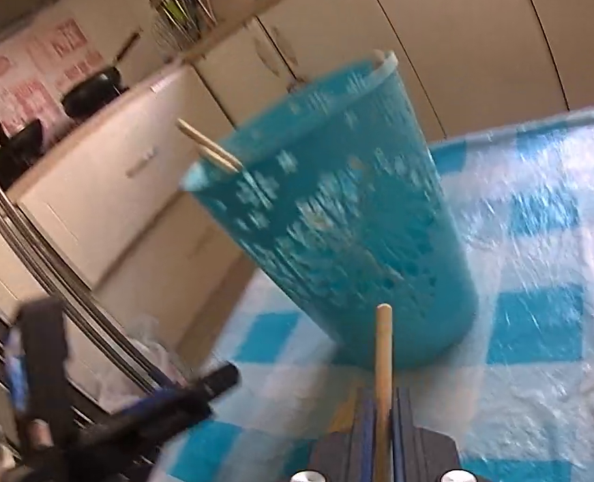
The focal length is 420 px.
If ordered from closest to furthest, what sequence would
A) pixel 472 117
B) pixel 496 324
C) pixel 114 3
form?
pixel 496 324, pixel 472 117, pixel 114 3

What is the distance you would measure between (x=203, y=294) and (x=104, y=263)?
1.261ft

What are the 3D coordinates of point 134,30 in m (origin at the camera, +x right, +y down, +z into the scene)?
(-0.869, -1.075, 1.828)

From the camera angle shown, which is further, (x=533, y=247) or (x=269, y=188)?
(x=533, y=247)

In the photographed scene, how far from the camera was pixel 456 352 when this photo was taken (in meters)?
0.224

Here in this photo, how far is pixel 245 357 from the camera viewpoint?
345mm

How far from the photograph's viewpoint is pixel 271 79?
4.255 feet

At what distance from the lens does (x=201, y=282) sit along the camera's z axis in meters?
1.388

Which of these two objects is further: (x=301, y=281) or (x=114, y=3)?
(x=114, y=3)

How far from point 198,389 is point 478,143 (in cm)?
35.7

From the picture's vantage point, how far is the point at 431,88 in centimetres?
106.2

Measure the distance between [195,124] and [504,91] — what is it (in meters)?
0.980

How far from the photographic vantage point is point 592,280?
0.201 meters

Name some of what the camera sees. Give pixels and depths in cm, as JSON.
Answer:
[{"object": "holder", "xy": [344, 225], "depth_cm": 18.1}]

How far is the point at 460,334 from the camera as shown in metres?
0.230

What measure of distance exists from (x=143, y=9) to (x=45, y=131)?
2.513 ft

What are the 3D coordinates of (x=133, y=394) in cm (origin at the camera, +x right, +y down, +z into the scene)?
(-35.4, 30.1, 78.8)

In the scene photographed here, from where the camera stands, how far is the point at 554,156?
314 mm
